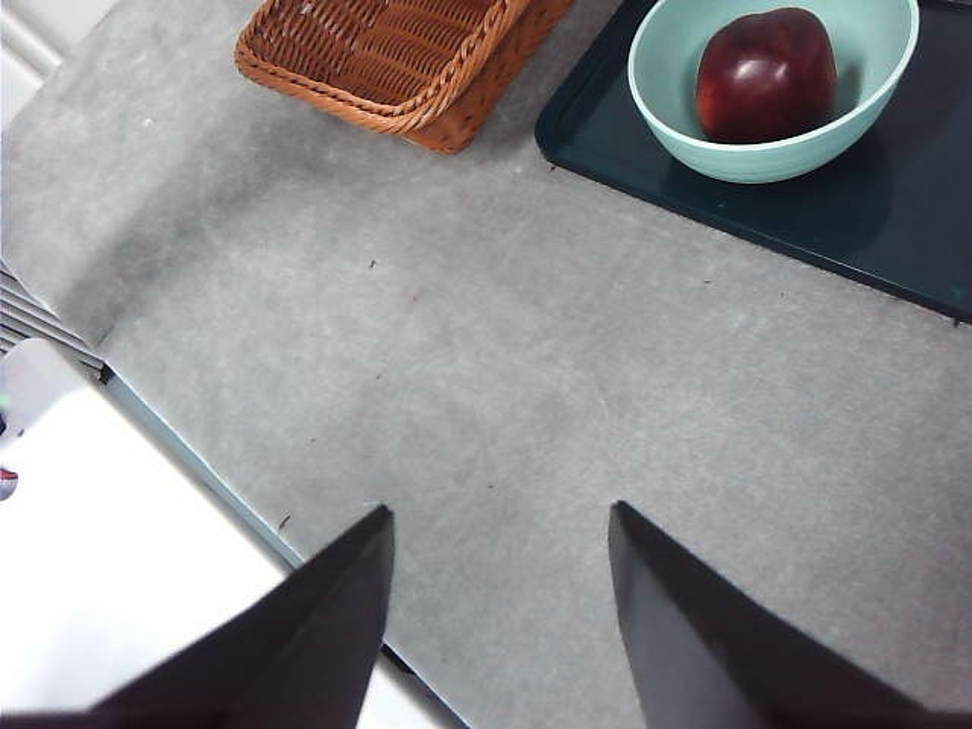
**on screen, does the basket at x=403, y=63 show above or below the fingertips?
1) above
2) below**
1) above

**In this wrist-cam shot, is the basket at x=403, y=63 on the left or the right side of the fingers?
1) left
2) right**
1) left

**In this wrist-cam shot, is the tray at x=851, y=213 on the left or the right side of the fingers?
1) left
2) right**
2) right

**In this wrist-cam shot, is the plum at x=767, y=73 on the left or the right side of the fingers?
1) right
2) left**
1) right

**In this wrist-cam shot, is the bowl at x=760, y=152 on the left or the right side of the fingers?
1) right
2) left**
1) right

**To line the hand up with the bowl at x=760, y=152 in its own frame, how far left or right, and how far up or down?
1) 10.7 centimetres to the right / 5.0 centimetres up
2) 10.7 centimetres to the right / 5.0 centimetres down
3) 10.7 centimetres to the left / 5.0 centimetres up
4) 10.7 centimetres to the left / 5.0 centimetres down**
1) 10.7 centimetres to the right / 5.0 centimetres up

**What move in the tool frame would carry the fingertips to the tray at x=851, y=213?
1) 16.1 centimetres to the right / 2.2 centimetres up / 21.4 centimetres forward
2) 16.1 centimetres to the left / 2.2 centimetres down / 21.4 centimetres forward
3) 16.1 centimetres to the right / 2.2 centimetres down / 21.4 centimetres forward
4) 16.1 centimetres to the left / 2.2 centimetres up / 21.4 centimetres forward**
1) 16.1 centimetres to the right / 2.2 centimetres up / 21.4 centimetres forward

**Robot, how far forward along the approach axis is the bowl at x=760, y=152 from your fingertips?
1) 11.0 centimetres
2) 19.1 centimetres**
2) 19.1 centimetres

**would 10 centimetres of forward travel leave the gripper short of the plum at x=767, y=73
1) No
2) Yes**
2) Yes

